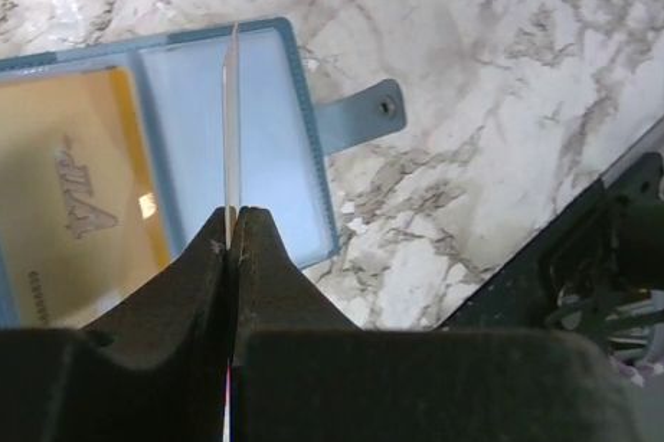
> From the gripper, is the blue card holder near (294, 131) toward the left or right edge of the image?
right
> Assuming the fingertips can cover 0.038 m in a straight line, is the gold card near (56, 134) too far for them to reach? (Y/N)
Y
